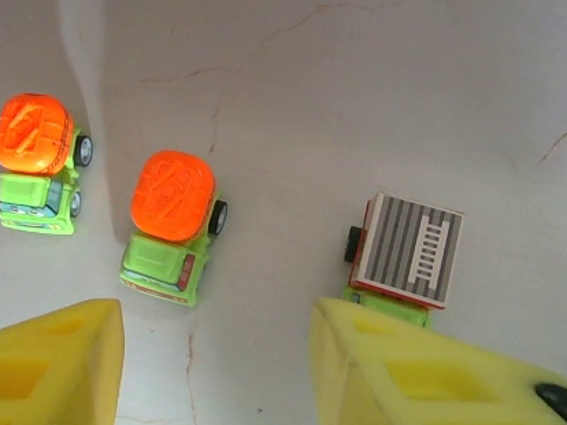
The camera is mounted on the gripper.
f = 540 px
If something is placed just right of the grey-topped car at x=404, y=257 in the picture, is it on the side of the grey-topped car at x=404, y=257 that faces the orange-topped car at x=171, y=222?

no

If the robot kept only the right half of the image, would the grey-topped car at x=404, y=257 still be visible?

yes

